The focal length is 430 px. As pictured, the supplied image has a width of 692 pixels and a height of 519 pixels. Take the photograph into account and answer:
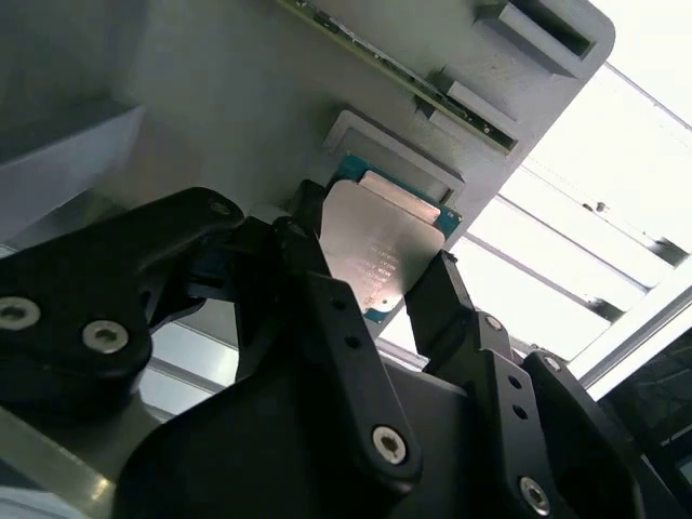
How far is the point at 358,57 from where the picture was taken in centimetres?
15.8

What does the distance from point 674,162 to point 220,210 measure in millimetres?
192

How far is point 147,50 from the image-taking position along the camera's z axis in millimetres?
158

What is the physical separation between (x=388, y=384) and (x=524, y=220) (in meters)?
0.150

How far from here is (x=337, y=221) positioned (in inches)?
5.36

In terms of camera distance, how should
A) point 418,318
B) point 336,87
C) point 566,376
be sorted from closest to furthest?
point 566,376 → point 418,318 → point 336,87

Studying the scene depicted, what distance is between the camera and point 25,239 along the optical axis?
0.199 meters

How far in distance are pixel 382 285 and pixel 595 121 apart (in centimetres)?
11.5

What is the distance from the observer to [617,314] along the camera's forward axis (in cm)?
22.2

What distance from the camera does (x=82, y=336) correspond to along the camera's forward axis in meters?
0.060

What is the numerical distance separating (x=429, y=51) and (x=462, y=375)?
0.383 feet

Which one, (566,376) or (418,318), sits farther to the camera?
(418,318)

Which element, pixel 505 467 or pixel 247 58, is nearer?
pixel 505 467

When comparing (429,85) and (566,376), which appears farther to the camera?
(429,85)

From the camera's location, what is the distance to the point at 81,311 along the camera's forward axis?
0.209 ft

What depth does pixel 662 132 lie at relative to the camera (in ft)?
0.579

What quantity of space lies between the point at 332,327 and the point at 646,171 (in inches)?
7.01

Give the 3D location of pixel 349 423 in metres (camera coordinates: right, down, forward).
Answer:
(0.001, 0.024, 0.061)

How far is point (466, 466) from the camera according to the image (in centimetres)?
7.3

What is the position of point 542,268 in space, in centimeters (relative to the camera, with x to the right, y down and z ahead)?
(9.7, 0.6, 20.9)

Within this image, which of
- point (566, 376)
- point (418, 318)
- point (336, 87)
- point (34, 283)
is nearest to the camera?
point (34, 283)

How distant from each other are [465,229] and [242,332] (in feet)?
0.400

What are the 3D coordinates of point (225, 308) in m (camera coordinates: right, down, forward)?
(-0.061, 0.026, 0.218)
